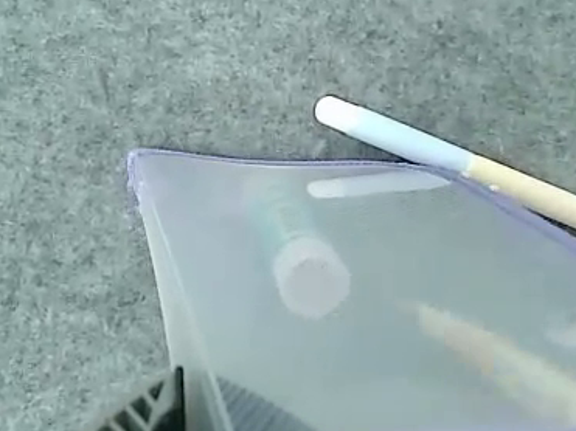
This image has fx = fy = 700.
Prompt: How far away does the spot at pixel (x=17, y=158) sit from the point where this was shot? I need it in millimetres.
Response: The camera is 265 mm from the spot at pixel (x=17, y=158).

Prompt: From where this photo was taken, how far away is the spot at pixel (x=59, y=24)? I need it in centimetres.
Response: Around 27.9 cm.

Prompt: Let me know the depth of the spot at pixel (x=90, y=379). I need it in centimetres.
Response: The camera is 25.1 cm from the spot at pixel (x=90, y=379).

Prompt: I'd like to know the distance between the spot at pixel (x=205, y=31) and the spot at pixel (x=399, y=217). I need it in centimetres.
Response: Straight line: 11.0 cm.

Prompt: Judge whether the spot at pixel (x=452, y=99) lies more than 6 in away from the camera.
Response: Yes

